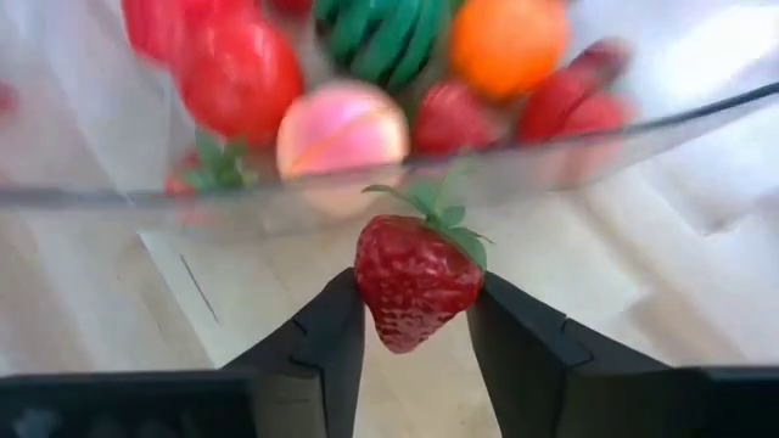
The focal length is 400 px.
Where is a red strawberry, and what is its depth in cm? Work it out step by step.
Location: (453, 125)
Endpoints: (445, 80), (458, 150)
Size in the image = sqrt((458 - 445)^2 + (150 - 80)^2) = 71 px
Real size: about 3.0 cm
Depth = focal length * real size / size in the image = 400 * 3.0 / 71 = 16.9 cm
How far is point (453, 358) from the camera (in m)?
0.175
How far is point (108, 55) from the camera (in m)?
0.216
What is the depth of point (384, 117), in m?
0.155
